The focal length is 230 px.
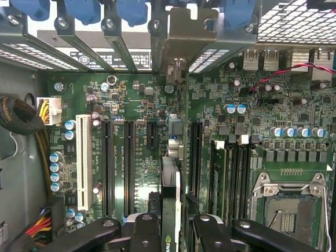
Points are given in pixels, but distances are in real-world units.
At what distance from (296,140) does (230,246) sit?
174 mm

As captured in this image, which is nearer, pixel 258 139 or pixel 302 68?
pixel 302 68

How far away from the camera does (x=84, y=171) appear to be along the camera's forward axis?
0.658 ft

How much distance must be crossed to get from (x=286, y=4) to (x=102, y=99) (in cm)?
15.6

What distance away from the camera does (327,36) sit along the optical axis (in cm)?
15.8

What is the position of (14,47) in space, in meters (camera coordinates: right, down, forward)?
(-0.080, -0.041, 0.116)

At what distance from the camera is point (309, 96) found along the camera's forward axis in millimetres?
218

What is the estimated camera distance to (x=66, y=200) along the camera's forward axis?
20.9 cm

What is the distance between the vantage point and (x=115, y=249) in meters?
0.09

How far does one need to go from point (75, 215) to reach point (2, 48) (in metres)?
0.15

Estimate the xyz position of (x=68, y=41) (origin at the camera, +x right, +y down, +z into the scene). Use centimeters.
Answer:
(-4.8, -4.1, 10.8)

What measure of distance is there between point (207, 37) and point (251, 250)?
0.299 feet

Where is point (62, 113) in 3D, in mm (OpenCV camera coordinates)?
(-97, -11, 205)

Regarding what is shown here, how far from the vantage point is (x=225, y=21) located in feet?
0.31

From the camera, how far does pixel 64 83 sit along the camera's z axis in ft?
0.67

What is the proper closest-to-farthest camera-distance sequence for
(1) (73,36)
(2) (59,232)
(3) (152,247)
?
(3) (152,247), (1) (73,36), (2) (59,232)

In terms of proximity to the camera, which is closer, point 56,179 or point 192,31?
point 192,31

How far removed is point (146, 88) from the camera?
20.8 centimetres

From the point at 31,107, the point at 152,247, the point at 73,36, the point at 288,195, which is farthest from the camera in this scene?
the point at 288,195

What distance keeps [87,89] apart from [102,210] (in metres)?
0.11

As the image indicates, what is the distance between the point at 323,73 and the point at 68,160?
232 millimetres

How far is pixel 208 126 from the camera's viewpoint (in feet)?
0.70

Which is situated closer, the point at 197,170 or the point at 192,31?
the point at 192,31
